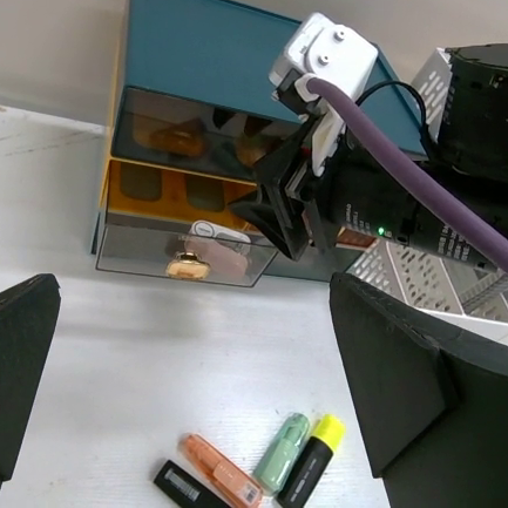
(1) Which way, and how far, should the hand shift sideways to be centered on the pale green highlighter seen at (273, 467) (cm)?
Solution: With respect to the gripper tips, the lateral displacement of the pale green highlighter seen at (273, 467) is 6.7 cm to the right.
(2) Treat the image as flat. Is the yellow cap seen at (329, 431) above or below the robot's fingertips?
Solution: The yellow cap seen at (329, 431) appears below the robot's fingertips in the image.
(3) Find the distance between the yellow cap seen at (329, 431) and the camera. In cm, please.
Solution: The scene depth at the yellow cap seen at (329, 431) is 46.6 cm.
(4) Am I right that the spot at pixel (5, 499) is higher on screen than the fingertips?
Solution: No.
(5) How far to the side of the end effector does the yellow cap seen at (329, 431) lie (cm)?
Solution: The lateral move that lines the hand up with the yellow cap seen at (329, 431) is 12.9 cm to the right.
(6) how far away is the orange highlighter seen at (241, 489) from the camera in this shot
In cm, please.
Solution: From the viewpoint of this photo, the orange highlighter seen at (241, 489) is 40.5 cm away.
